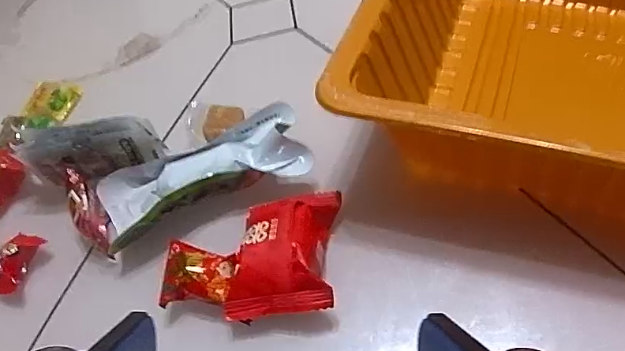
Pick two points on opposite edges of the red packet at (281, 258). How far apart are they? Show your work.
Real size ≈ 5.2 cm
Edge pixels: (278, 313), (286, 199)
Apparent size = √((286 − 278)² + (313 − 199)²) = 114 px
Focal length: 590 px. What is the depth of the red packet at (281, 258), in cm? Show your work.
Depth = focal length × real size / apparent size = 590 × 5.2 / 114 = 26.9 cm
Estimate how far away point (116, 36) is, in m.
0.429
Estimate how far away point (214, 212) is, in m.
0.303
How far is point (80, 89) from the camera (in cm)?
39.5
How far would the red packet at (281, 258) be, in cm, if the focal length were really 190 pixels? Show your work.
Depth = focal length × real size / apparent size = 190 × 5.2 / 114 = 8.7 cm
